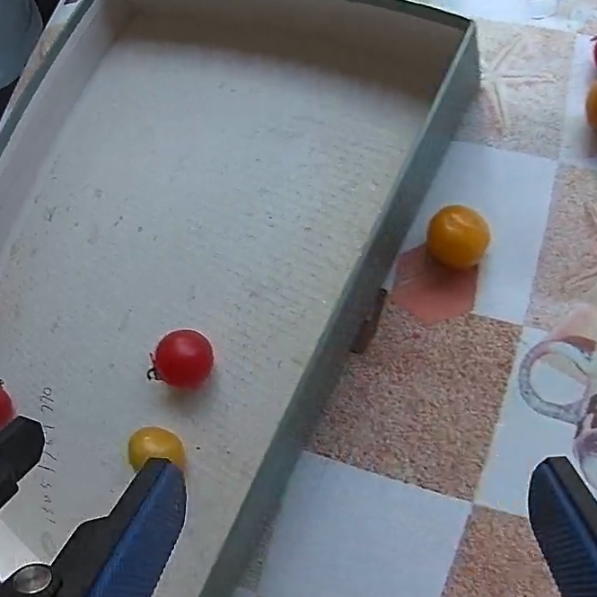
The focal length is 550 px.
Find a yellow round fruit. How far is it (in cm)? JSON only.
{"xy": [456, 242], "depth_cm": 17.9}
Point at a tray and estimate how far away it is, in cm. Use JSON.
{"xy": [222, 153], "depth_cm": 22.3}
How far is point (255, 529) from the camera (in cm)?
18.1
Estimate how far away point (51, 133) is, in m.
0.254
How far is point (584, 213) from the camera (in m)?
0.184
